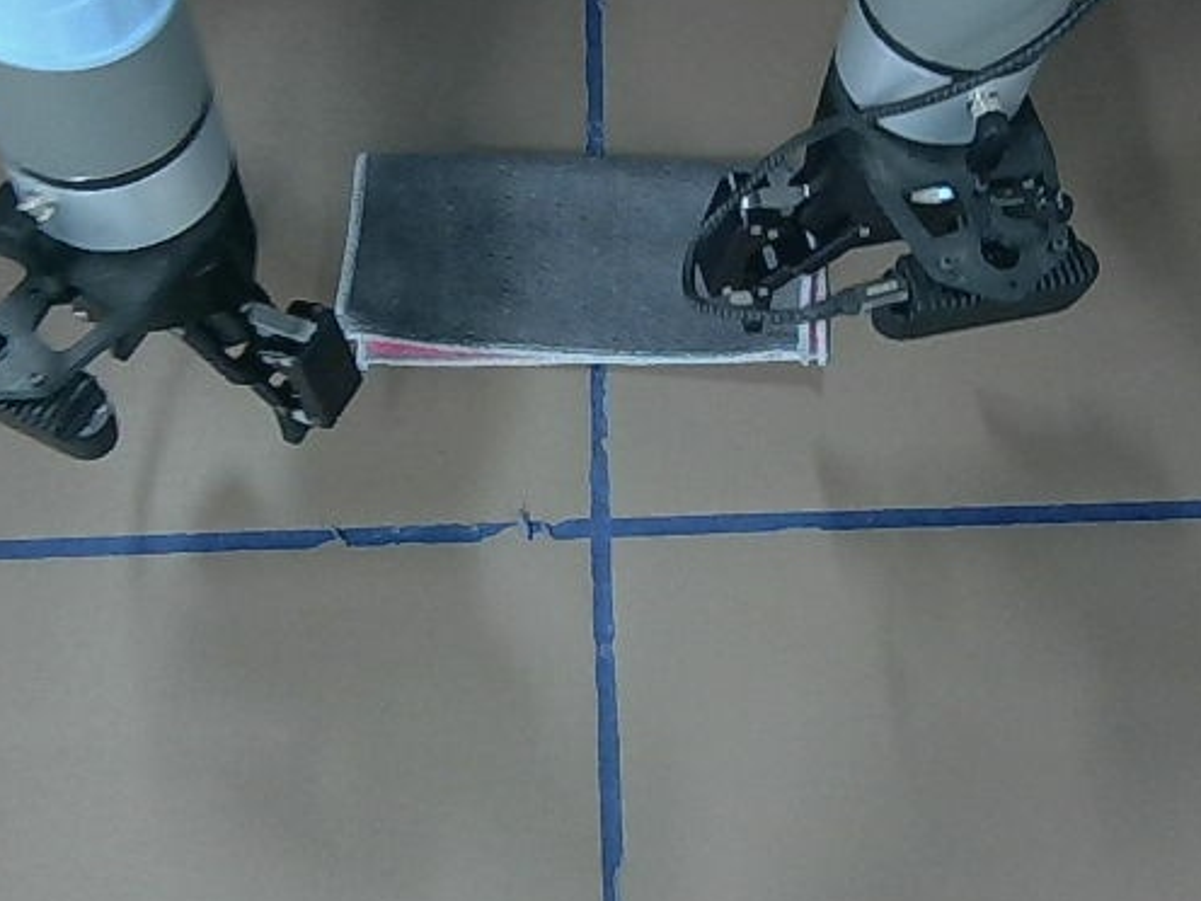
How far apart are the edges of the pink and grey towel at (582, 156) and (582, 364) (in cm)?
11.4
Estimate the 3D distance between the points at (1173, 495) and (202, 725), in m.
0.490
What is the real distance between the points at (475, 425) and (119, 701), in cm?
21.3
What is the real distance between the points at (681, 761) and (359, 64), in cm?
42.7
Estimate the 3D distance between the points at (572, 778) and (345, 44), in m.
0.429
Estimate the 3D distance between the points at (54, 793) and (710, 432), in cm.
35.3
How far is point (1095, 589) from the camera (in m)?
0.834
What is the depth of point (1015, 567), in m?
0.833
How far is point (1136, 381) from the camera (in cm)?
87.9
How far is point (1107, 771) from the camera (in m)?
0.794
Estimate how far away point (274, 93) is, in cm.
92.7
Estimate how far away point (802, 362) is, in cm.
86.9
